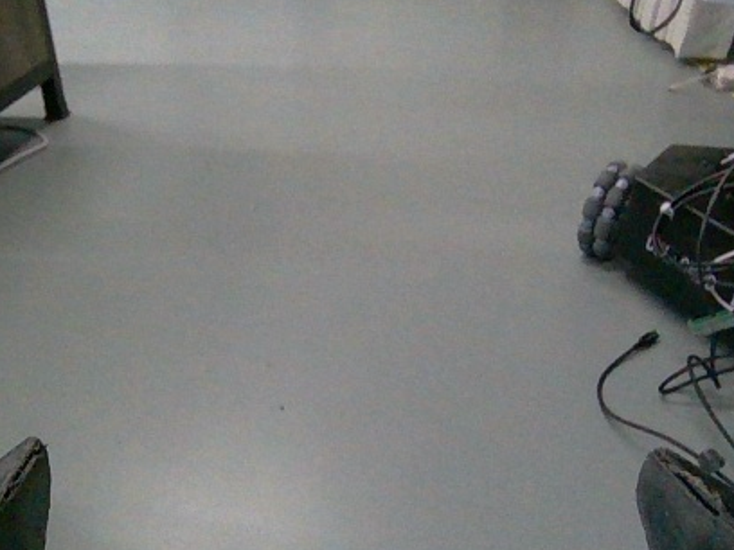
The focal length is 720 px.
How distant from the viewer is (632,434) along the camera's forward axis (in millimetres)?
851

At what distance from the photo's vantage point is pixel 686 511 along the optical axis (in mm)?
92

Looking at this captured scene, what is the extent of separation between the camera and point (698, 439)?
844mm

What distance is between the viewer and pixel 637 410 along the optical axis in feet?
2.900

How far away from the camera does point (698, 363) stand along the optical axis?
0.944 metres

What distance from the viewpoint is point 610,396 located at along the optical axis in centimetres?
90.5
